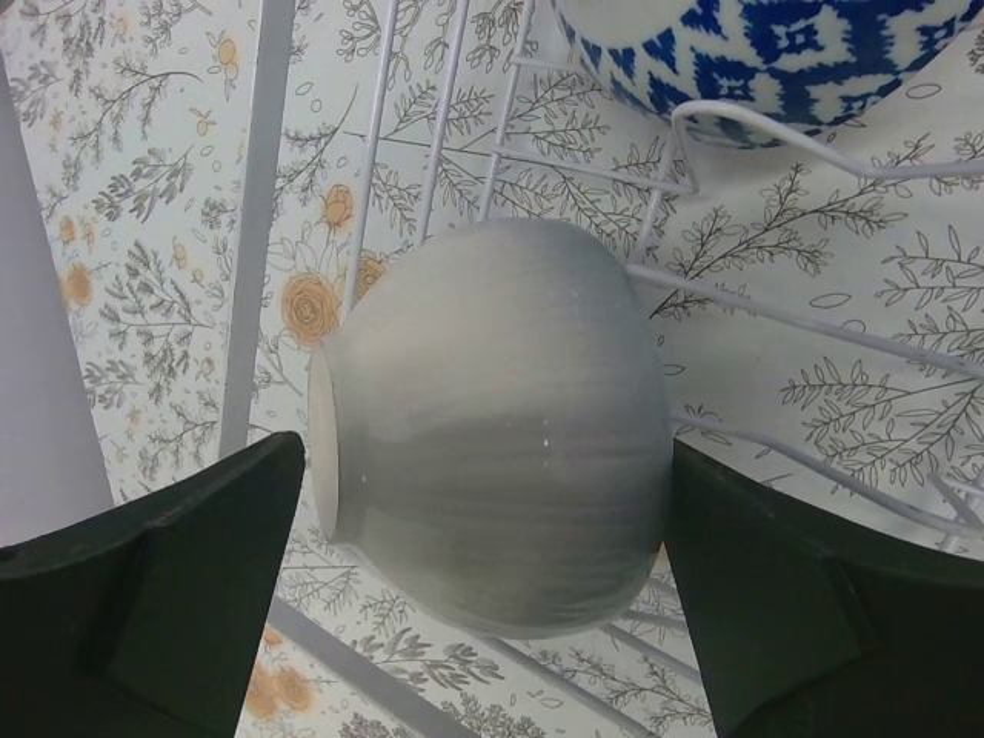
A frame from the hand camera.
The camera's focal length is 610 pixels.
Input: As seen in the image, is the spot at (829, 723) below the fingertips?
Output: yes
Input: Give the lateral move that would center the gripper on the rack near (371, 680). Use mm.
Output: left: 60 mm
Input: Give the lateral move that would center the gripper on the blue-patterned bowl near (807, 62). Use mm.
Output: right: 64 mm
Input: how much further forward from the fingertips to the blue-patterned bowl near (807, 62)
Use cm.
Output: around 3.8 cm
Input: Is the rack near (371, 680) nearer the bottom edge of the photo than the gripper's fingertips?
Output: yes
